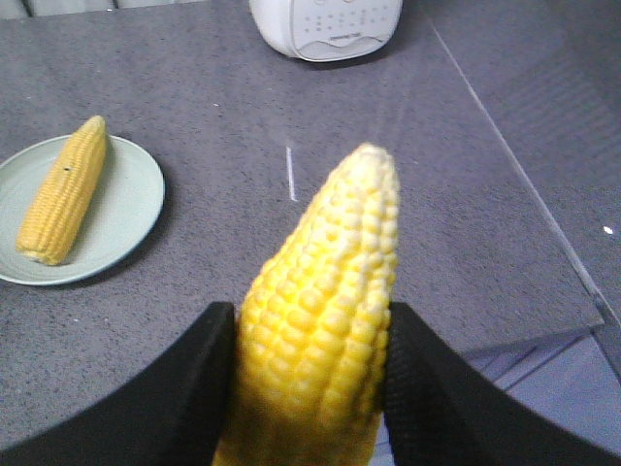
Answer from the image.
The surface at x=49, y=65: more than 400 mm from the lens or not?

Yep

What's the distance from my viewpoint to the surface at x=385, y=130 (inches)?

About 24.4 in

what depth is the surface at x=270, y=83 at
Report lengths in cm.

About 66.2 cm

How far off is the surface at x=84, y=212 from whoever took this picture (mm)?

About 501 mm

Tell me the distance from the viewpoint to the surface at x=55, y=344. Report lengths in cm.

About 45.1 cm

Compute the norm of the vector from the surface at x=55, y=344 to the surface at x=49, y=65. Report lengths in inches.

About 17.5 in

